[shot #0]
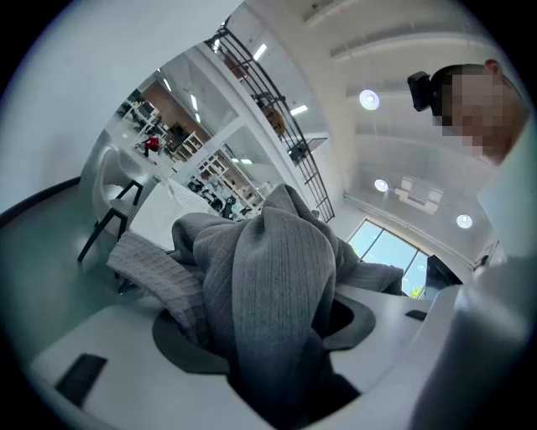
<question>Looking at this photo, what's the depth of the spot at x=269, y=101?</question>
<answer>2.83 m.</answer>
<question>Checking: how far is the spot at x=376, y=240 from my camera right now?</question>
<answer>4.56 m.</answer>
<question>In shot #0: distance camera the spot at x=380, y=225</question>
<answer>4.67 m.</answer>
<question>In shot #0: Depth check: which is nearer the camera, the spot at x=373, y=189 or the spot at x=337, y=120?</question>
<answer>The spot at x=337, y=120.</answer>
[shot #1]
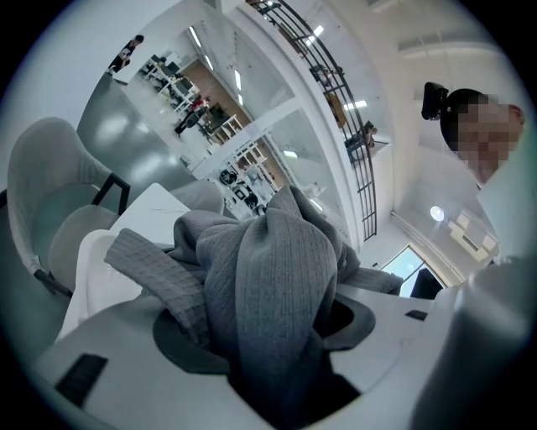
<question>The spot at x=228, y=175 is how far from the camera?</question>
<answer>2.59 m.</answer>
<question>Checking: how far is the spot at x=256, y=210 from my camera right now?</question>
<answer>3.23 m.</answer>
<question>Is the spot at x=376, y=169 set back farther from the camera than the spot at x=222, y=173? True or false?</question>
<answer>True.</answer>
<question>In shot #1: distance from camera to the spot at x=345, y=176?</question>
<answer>2.77 m.</answer>
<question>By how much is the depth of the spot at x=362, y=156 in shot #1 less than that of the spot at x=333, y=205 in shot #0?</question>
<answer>3.10 m.</answer>
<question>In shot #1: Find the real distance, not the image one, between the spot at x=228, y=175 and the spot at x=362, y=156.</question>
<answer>3.58 m.</answer>
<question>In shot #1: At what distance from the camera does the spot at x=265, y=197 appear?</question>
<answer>2.99 m.</answer>
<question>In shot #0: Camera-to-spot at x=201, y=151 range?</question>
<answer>2.60 m.</answer>
